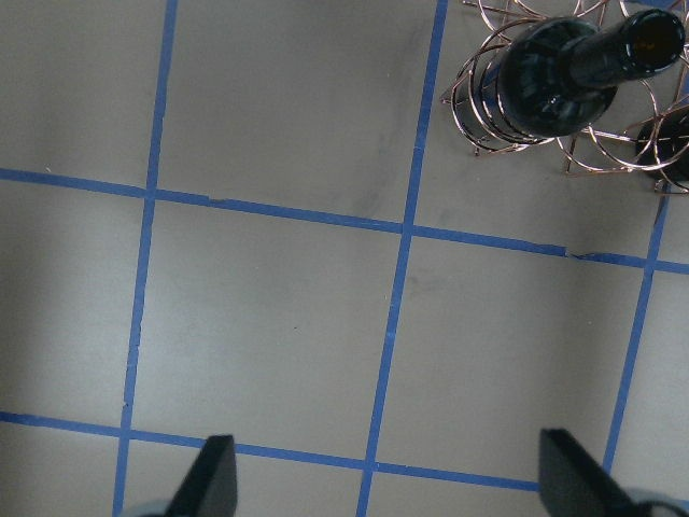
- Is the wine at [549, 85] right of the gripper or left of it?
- Right.
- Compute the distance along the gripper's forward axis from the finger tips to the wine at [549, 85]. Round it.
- 0.14 m.
